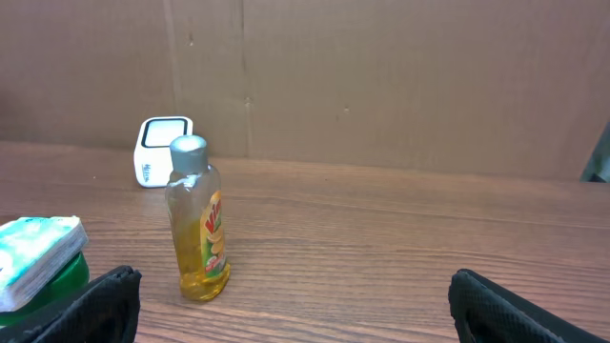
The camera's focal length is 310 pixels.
How far is the yellow bottle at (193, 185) laterally from where the fingertips are? Give it in centimeters. Digits only. Positive means left.
9.6
Given the gripper's current pointing direction, how far ahead of the fingertips is the yellow bottle? Give it in centimeters. Digits only.
16.8
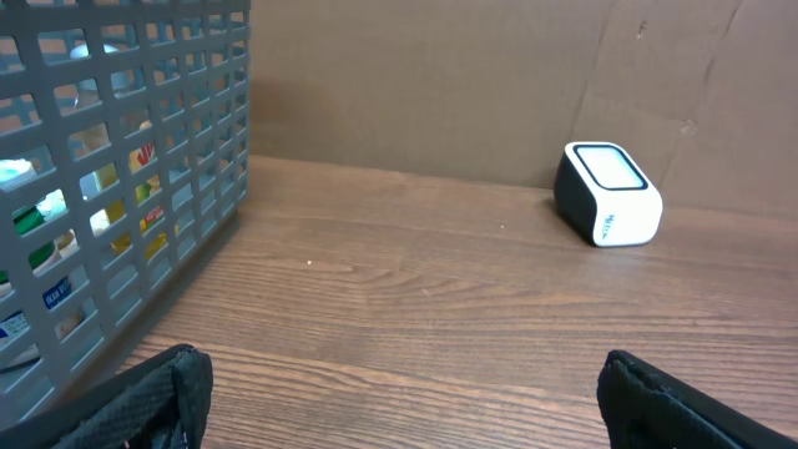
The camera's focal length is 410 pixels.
How far is the basket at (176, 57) laterally from where the fingertips are? Give it in centimeters. Digits only. Count left as positive.
14.6
Given the gripper's current pointing direction, how far ahead of the fingertips is the basket? Give it in centimeters. Digits only.
21.1
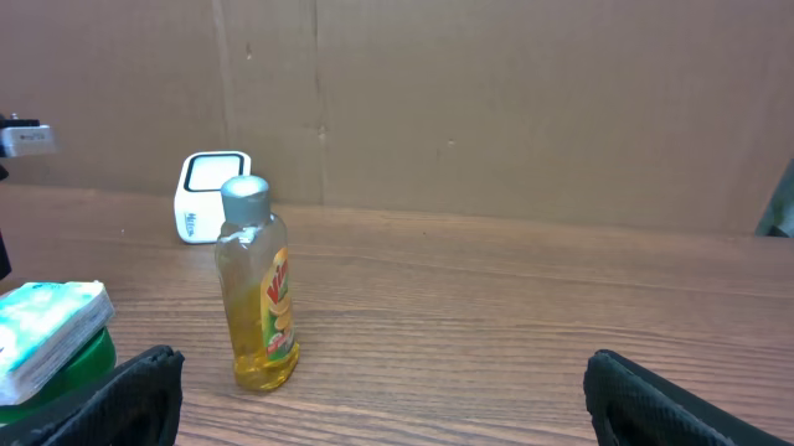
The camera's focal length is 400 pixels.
How far is the yellow bottle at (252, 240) laterally from where the fingertips are? Give it in centimeters. Digits only. Count left as positive.
9.6
Given the gripper's current pointing direction, how far ahead of the fingertips is the yellow bottle? Give it in centimeters. Digits only.
16.8
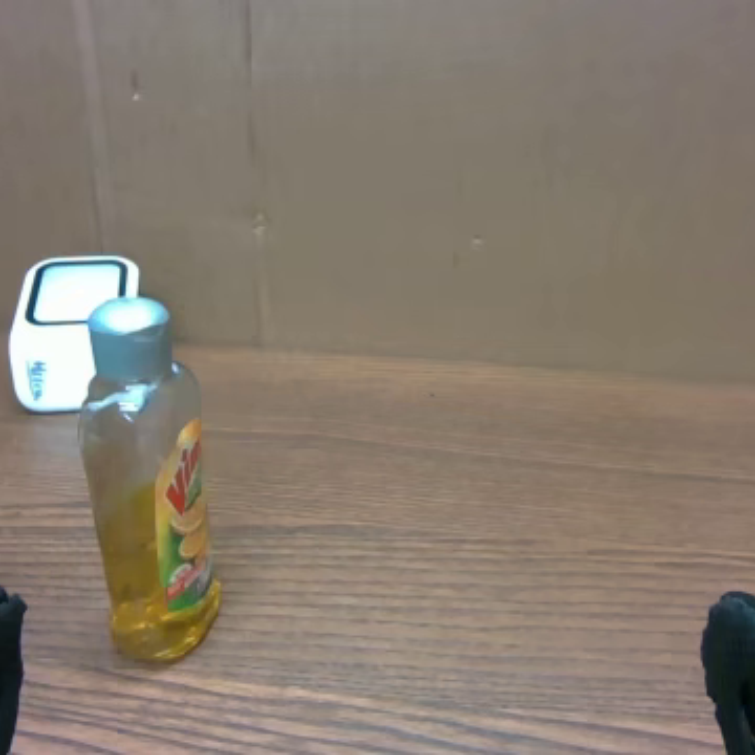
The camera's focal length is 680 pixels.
How far is the yellow bottle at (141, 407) laterally from where the fingertips are? Give it in centimeters. Digits only. Use signs: + is left.
9.6
Given the gripper's current pointing direction, how far ahead of the fingertips is the yellow bottle? Give it in centimeters. Digits only.
16.8
